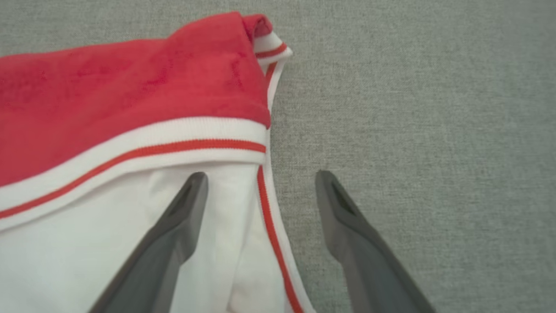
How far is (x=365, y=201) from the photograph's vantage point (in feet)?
0.423

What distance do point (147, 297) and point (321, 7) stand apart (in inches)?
7.00

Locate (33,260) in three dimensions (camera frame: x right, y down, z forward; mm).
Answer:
(-97, 41, 96)

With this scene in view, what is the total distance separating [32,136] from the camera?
110 millimetres

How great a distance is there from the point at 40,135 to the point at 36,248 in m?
0.049

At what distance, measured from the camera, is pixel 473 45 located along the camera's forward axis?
0.174 metres

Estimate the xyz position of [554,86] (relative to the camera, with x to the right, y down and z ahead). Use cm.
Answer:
(16.5, -4.2, 17.1)

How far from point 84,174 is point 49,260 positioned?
3.7cm

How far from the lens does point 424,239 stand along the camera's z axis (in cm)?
12.6

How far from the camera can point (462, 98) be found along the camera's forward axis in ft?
0.515

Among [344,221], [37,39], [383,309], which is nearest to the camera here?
[383,309]

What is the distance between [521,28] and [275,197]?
201 millimetres

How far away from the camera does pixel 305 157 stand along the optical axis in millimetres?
133

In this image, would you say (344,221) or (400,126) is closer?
(344,221)

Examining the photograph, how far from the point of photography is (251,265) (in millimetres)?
107

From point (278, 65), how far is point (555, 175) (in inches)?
6.04

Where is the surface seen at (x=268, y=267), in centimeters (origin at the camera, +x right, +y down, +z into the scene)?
(-0.4, 4.5, 11.0)

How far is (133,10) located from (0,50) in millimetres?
81

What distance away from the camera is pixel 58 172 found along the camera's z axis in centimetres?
10.4

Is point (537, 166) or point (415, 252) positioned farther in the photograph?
point (537, 166)

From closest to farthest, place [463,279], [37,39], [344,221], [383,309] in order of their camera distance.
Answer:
1. [383,309]
2. [344,221]
3. [463,279]
4. [37,39]

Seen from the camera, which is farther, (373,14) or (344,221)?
(373,14)

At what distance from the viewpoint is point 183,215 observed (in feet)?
0.267
